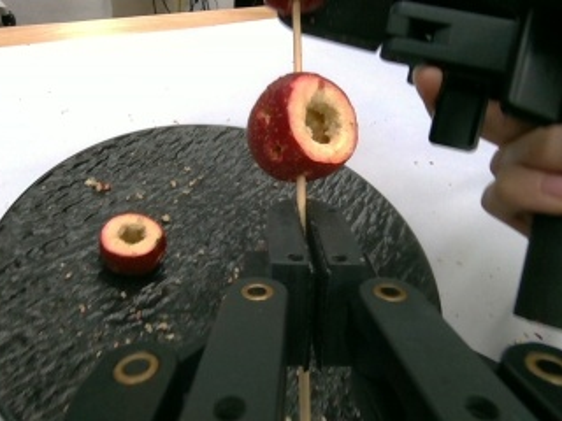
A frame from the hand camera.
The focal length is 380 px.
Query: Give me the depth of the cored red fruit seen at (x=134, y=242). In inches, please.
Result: ~6.9 inches
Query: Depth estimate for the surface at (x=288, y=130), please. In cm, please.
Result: ~8.0 centimetres
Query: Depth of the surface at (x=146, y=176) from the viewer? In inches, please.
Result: ~8.6 inches
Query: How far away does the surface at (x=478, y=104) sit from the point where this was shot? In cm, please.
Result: ~14.6 centimetres
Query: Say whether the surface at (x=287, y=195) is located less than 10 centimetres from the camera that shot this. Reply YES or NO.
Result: NO
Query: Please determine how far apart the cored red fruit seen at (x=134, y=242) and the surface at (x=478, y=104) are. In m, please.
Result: ~0.156 metres
